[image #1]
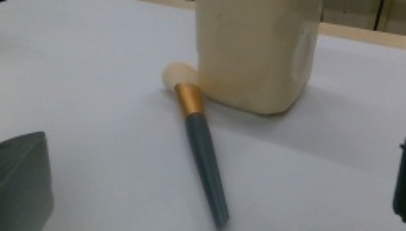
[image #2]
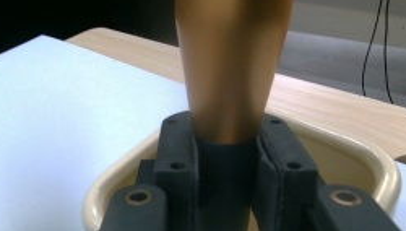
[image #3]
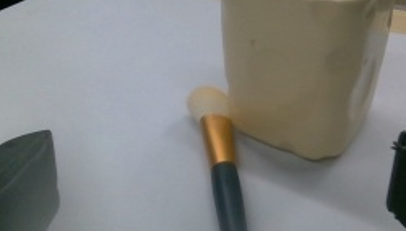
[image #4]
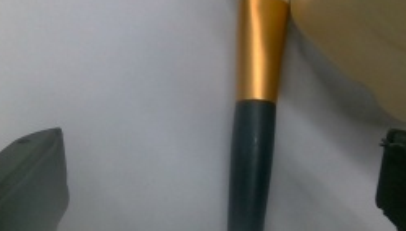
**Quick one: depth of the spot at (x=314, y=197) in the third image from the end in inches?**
3.0

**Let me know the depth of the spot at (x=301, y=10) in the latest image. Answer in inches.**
5.7

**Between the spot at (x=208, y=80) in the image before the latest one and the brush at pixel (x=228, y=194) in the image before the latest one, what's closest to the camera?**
brush at pixel (x=228, y=194) in the image before the latest one

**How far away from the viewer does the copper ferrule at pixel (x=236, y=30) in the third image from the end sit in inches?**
2.9

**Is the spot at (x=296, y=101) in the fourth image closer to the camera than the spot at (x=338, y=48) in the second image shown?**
yep

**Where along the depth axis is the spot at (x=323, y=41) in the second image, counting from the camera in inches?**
56.7

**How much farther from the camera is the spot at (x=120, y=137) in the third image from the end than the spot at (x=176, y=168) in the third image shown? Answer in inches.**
3.2

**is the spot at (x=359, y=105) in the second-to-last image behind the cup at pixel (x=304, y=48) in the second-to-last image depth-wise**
yep

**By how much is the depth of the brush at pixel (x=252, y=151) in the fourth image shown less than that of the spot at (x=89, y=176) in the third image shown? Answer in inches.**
4.1

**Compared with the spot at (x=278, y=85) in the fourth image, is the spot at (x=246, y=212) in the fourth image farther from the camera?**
nope

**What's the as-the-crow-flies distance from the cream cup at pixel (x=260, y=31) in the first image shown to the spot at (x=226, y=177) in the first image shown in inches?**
4.0

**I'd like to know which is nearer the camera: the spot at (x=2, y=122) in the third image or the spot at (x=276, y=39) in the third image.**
spot at (x=276, y=39) in the third image

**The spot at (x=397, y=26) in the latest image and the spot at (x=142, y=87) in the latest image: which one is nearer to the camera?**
spot at (x=397, y=26) in the latest image

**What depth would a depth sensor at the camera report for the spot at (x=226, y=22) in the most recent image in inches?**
6.5

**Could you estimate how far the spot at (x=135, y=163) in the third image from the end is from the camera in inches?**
4.6

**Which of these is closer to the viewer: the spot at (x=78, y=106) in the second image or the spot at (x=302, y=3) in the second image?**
spot at (x=78, y=106) in the second image

